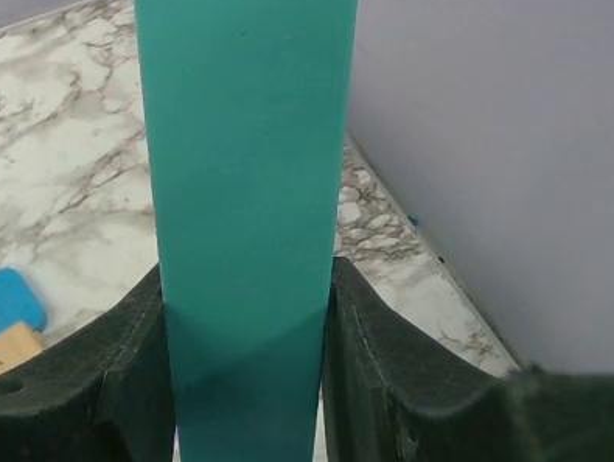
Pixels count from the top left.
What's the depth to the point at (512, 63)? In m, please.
The camera is 0.442m from the point at (512, 63).
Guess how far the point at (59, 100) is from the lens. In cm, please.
Somewhere near 61.3cm.
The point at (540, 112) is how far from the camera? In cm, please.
The depth is 44.2cm.
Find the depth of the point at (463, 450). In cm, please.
About 4.4cm.
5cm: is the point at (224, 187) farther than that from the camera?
yep
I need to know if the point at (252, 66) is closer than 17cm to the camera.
yep
